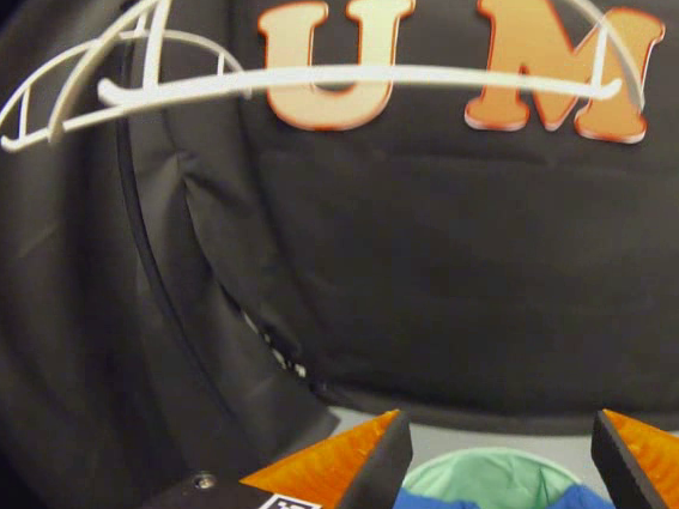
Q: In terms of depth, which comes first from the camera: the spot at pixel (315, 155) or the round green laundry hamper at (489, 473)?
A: The round green laundry hamper at (489, 473)
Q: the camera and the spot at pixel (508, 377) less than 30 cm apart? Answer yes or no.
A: No
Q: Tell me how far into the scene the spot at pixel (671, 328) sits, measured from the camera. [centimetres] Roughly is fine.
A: About 53 cm
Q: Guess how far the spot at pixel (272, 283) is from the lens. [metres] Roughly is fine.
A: About 0.88 m
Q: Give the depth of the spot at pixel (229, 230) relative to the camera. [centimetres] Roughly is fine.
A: About 82 cm
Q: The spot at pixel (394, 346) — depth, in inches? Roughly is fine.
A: About 32 in
